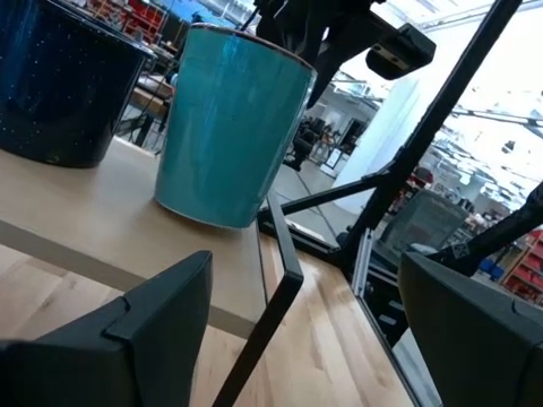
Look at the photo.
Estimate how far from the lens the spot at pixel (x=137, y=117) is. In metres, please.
1.998 m

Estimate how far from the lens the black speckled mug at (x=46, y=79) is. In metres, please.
0.211 m

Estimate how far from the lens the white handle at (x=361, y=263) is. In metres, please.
0.788 m

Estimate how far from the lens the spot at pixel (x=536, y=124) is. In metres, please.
3.901 m

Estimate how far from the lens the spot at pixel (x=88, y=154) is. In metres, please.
0.252 m

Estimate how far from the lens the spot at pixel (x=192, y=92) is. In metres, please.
0.233 m

